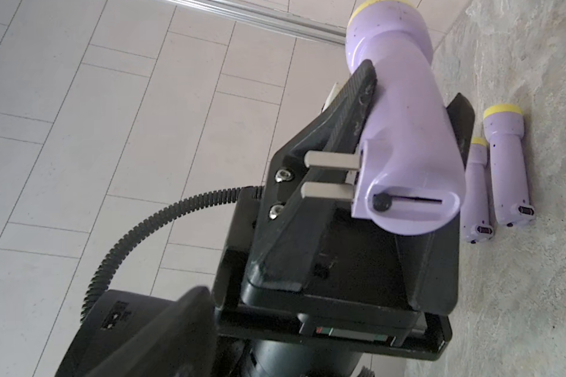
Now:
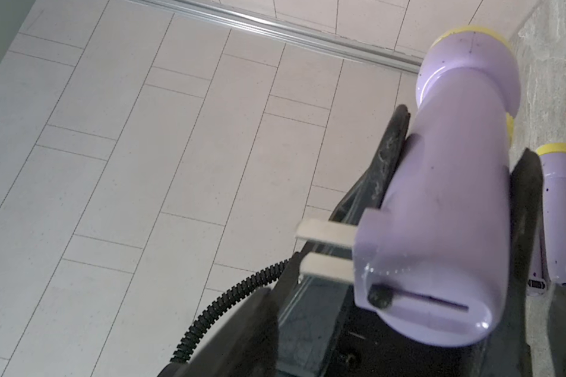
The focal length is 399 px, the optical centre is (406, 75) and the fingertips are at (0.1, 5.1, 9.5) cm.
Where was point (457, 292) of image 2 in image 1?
[440, 190]
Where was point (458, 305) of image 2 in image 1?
[435, 200]
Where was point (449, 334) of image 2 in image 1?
[426, 222]
